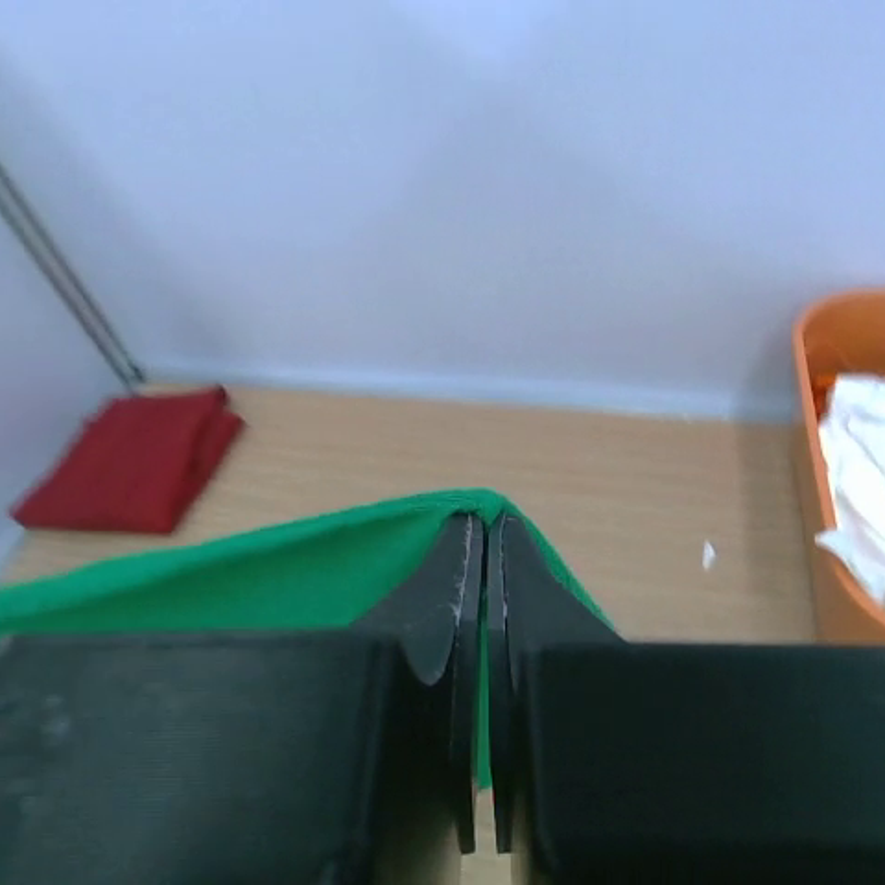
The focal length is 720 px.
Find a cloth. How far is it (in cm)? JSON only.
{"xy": [150, 452], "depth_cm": 90.1}
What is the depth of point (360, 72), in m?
0.673
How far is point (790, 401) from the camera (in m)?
0.831
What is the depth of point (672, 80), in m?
0.610
